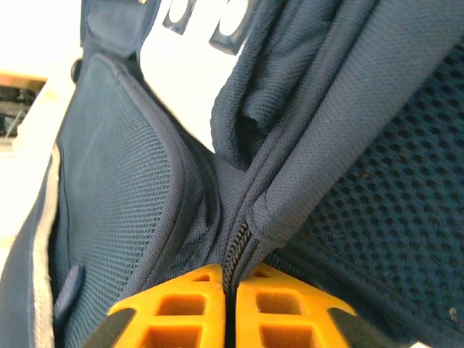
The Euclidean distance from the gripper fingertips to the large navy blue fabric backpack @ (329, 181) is 0.047 m.
